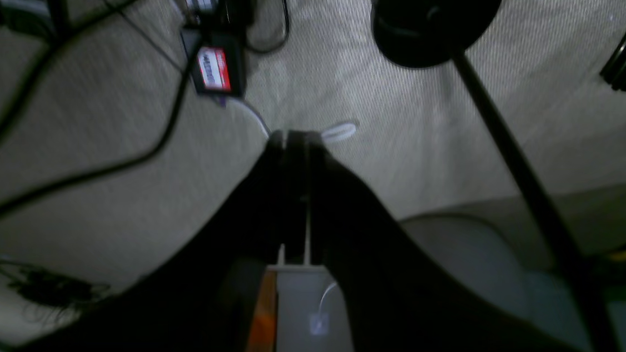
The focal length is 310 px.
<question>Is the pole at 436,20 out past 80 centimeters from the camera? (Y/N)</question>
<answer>N</answer>
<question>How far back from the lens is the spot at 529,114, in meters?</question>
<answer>Depth: 0.786 meters.</answer>
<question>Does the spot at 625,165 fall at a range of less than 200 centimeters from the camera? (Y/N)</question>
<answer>Y</answer>
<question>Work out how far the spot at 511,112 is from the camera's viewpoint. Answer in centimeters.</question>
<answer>Roughly 78.0 centimeters.</answer>
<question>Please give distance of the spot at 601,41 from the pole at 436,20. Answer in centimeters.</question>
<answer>Just about 37.0 centimeters.</answer>
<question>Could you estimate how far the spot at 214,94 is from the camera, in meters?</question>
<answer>0.603 meters.</answer>
